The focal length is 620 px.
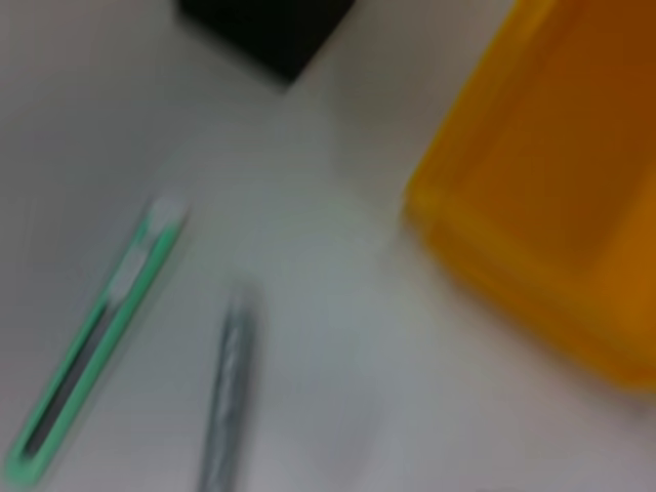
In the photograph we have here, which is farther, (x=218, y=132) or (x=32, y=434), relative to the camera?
(x=218, y=132)

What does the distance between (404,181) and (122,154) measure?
0.435 feet

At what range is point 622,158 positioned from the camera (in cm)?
29.9

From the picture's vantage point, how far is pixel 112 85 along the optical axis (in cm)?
29.9

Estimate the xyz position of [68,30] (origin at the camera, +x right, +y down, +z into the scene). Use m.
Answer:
(-0.130, -0.106, 0.305)

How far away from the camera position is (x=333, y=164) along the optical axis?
29.6cm

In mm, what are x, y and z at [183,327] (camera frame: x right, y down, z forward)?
(-66, 35, 270)

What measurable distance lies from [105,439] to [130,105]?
15.2 centimetres

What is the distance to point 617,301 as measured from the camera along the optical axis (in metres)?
0.279

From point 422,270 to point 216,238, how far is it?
0.095m

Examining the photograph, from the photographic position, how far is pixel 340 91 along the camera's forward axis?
0.306m

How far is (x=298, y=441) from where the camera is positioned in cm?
26.0

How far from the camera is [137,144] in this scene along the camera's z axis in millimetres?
292

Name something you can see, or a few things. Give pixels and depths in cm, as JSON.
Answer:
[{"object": "glue", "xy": [228, 401], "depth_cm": 26.3}, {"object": "bin", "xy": [554, 205], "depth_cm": 28.9}, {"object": "knife", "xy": [97, 354], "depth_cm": 26.4}]

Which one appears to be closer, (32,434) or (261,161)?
(32,434)

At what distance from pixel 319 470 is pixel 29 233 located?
0.163 meters

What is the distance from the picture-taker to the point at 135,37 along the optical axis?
0.306 metres

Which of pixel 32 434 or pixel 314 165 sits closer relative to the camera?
pixel 32 434
